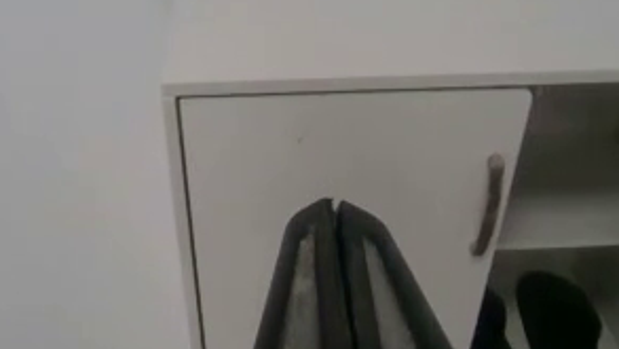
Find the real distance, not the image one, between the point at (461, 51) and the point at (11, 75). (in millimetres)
463 mm or so.
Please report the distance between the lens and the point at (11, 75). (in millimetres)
It's about 707 mm away.
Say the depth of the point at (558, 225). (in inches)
25.2 in.
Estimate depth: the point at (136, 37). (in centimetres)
Maybe 70.1 cm.
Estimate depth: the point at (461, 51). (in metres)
Maybe 0.481 m.
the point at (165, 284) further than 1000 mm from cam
no
